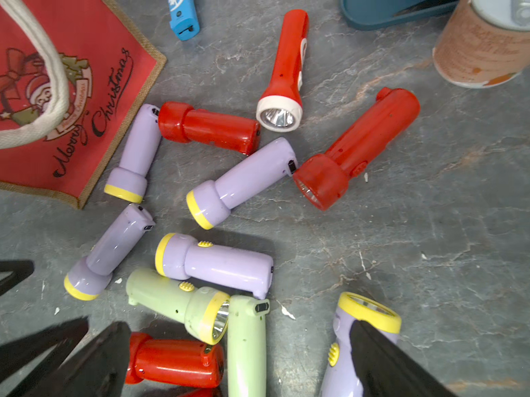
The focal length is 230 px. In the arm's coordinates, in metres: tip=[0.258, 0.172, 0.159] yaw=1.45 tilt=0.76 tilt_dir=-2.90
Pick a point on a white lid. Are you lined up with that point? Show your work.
White lid: pixel (502, 13)
Spot straight below the gripper: (288, 291)
Gap right in the image ≈ 0.168 m
Gap up in the image ≈ 0.190 m
Image right, in the arm's axes = (cos(yaw), sin(yaw)) = (cos(1.45), sin(1.45)) = (0.121, 0.993)
Image up, in the arm's axes = (-sin(yaw), cos(yaw)) = (-0.993, 0.121)
Move = gap right × image right + gap up × image up = 0.168 × (0.121, 0.993) + 0.190 × (-0.993, 0.121) = (-0.168, 0.190) m
Target = tip + move = (0.258, 0.172) + (-0.168, 0.190) = (0.090, 0.362) m
Length of the move = √((-0.168)² + 0.190²) = 0.254 m
Lined up (within 0.02 m)? 0.254 ≥ 0.02, so no
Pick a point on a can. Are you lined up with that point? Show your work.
Can: pixel (496, 36)
Spot straight below the gripper: (288, 291)
Gap right in the image ≈ 0.167 m
Gap up in the image ≈ 0.180 m
Image right, in the arm's axes = (cos(yaw), sin(yaw)) = (cos(1.45), sin(1.45)) = (0.121, 0.993)
Image up, in the arm's axes = (-sin(yaw), cos(yaw)) = (-0.993, 0.121)
Move = gap right × image right + gap up × image up = 0.167 × (0.121, 0.993) + 0.180 × (-0.993, 0.121) = (-0.159, 0.188) m
Target = tip + move = (0.258, 0.172) + (-0.159, 0.188) = (0.099, 0.360) m
Length of the move = √((-0.159)² + 0.188²) = 0.246 m
Lined up (within 0.02 m)? 0.246 ≥ 0.02, so no
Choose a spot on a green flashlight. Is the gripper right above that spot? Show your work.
Green flashlight: pixel (197, 307)
Spot straight below the gripper: (288, 291)
Gap right in the image ≈ -0.082 m
Gap up in the image ≈ -0.014 m
Image right, in the arm's axes = (cos(yaw), sin(yaw)) = (cos(1.45), sin(1.45)) = (0.121, 0.993)
Image up, in the arm's axes = (-sin(yaw), cos(yaw)) = (-0.993, 0.121)
Move = gap right × image right + gap up × image up = -0.082 × (0.121, 0.993) + (-0.014) × (-0.993, 0.121) = (0.004, -0.083) m
Target = tip + move = (0.258, 0.172) + (0.004, -0.083) = (0.262, 0.089) m
Length of the move = √(0.004² + (-0.083)²) = 0.083 m
Lined up (within 0.02 m)? 0.083 ≥ 0.02, so no
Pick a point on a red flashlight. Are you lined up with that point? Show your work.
Red flashlight: pixel (185, 362)
Spot straight below the gripper: (288, 291)
Gap right in the image ≈ -0.099 m
Gap up in the image ≈ -0.063 m
Image right, in the arm's axes = (cos(yaw), sin(yaw)) = (cos(1.45), sin(1.45)) = (0.121, 0.993)
Image up, in the arm's axes = (-sin(yaw), cos(yaw)) = (-0.993, 0.121)
Move = gap right × image right + gap up × image up = -0.099 × (0.121, 0.993) + (-0.063) × (-0.993, 0.121) = (0.051, -0.106) m
Target = tip + move = (0.258, 0.172) + (0.051, -0.106) = (0.309, 0.066) m
Length of the move = √(0.051² + (-0.106)²) = 0.118 m
Lined up (within 0.02 m)? 0.118 ≥ 0.02, so no
